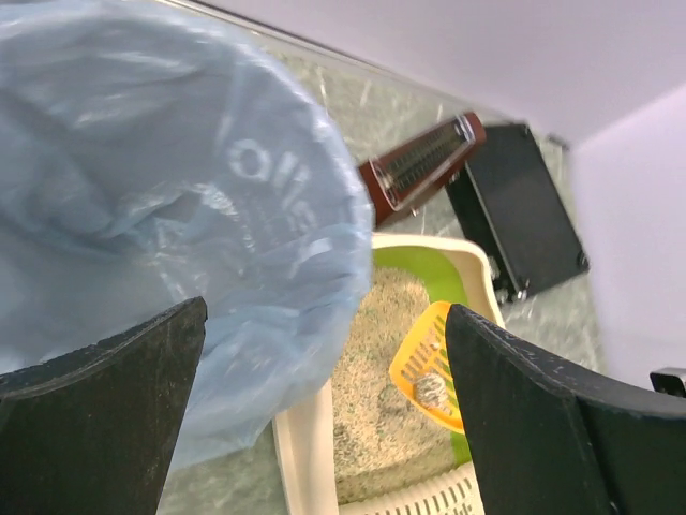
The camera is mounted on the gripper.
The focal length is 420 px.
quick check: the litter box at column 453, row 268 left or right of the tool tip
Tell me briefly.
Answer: Right, that's it.
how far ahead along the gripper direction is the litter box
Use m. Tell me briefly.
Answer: 0.255 meters in the pointing direction.
